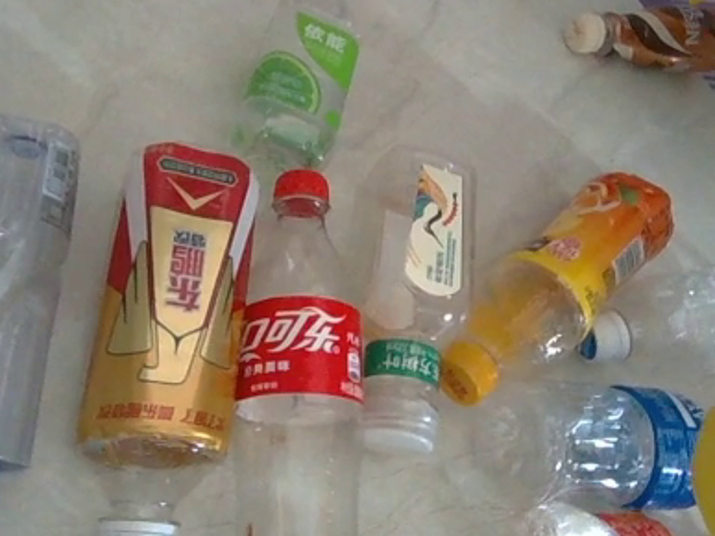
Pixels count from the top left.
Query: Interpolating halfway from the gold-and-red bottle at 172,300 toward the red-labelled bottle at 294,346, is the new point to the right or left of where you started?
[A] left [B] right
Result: B
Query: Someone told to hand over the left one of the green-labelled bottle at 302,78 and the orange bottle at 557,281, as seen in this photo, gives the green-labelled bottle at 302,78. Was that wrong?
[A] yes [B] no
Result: B
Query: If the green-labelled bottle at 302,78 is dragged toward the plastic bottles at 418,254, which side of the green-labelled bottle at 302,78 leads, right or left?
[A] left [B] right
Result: B
